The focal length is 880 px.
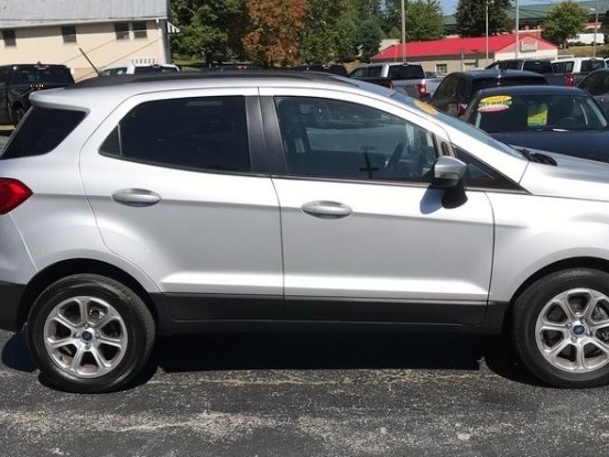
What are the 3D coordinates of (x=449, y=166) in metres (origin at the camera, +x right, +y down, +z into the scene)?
(0.78, -0.33, 4.68)

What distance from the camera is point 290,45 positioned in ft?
193

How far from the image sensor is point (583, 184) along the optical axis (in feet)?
16.1

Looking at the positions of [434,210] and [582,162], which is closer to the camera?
[434,210]

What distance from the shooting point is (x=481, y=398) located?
16.0 ft

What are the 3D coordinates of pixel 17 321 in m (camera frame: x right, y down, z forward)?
(-1.66, 0.54, 5.14)

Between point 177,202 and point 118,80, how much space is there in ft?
3.30

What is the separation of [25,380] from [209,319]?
128 centimetres

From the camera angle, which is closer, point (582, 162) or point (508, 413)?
point (508, 413)

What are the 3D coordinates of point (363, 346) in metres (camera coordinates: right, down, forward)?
(0.40, 0.79, 5.87)

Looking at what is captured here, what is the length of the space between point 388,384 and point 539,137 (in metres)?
5.29

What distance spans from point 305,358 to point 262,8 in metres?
52.8

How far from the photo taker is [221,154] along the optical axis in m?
4.99

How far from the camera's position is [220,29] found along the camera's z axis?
5508cm

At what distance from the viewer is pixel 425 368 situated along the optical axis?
212 inches

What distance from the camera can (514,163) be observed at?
4.97 meters

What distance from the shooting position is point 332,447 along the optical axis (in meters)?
4.32

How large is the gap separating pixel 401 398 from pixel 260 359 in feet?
3.67

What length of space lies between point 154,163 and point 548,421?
256 centimetres

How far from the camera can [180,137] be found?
199 inches
